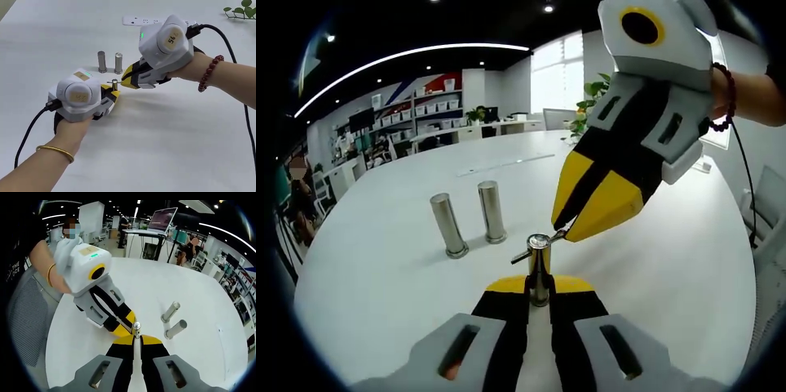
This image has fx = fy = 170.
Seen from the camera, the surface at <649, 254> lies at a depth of 155 mm.
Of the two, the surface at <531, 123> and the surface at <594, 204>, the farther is the surface at <531, 123>.
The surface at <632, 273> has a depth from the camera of 137 mm.
